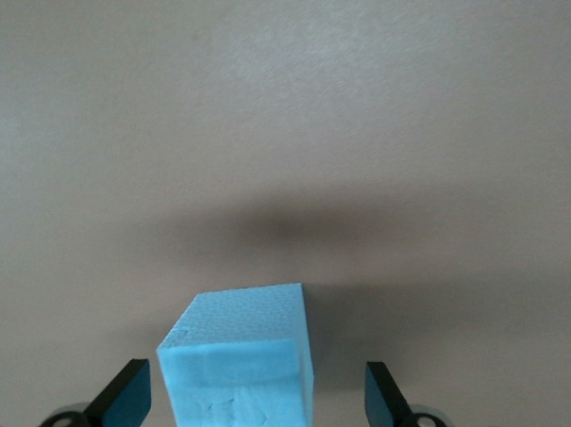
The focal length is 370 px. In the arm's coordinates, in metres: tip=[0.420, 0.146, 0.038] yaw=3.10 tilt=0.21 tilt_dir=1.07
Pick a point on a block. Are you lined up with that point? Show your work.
Block: pixel (243, 372)
Going straight down, the gripper lands at: (259, 368)
Gap right in the picture ≈ -0.002 m
Gap up in the picture ≈ 0.016 m
Picture right, in the arm's axes = (cos(yaw), sin(yaw)) = (cos(3.10), sin(3.10)) = (-0.999, 0.042)
Picture up, in the arm's axes = (-sin(yaw), cos(yaw)) = (-0.042, -0.999)
Move = gap right · picture right + gap up · picture up = -0.002 · (-0.999, 0.042) + 0.016 · (-0.042, -0.999) = (0.001, -0.016) m
Goal = tip + move = (0.420, 0.146) + (0.001, -0.016) = (0.421, 0.130) m
Distance to move = √(0.001² + (-0.016)²) = 0.016 m
Lined up (within 0.02 m)? 0.016 < 0.02, so yes
